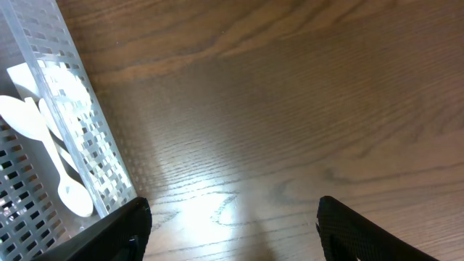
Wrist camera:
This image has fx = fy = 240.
(1) Where's the spoon seen at [19, 113] relative to the claw, left or right? Answer in a sentence.
Solution: Measured against the claw, the spoon seen at [19, 113] lies left.
